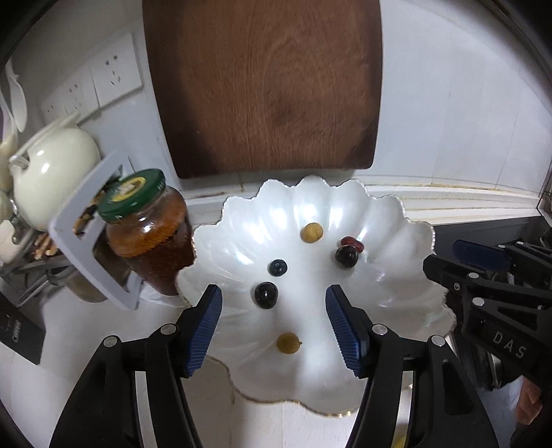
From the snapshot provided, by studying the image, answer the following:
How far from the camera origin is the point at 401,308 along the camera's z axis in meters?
0.195

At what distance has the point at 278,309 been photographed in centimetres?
22.4

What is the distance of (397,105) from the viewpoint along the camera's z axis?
0.218 meters

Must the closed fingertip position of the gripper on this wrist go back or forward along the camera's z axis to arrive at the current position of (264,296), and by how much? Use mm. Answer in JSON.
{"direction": "forward", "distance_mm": 84}

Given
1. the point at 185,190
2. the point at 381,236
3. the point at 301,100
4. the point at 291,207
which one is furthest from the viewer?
the point at 185,190

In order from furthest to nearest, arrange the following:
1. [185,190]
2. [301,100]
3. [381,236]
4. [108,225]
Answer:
[185,190] → [381,236] → [301,100] → [108,225]

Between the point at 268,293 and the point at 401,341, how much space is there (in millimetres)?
162

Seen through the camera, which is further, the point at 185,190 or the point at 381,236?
the point at 185,190

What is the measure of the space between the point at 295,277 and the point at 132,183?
0.707ft

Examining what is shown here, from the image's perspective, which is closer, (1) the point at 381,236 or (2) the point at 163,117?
(2) the point at 163,117

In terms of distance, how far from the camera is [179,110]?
20.3cm

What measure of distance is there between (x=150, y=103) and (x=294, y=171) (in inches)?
9.04

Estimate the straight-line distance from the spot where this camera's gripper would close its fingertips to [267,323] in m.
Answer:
0.102

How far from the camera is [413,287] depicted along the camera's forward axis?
200mm

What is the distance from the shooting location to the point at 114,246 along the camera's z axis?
175 millimetres

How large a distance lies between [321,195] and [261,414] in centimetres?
28.4

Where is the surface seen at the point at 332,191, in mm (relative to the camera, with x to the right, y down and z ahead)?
(84, -62, 293)

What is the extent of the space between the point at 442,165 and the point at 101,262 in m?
0.530

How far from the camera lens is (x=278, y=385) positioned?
0.136m

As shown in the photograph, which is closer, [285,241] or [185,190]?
[285,241]

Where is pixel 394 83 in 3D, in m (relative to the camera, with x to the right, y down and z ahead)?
(0.161, -0.201, 0.194)

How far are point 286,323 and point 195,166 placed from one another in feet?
0.731

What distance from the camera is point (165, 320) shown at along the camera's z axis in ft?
0.747

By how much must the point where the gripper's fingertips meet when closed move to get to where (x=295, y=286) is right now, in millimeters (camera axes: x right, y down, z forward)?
(26, 27, 114)

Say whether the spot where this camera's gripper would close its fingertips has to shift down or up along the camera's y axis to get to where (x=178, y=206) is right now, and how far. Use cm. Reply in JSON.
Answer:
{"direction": "up", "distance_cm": 6.4}

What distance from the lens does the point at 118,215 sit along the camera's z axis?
0.503 feet

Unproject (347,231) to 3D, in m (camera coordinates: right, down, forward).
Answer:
(0.105, -0.004, 0.288)
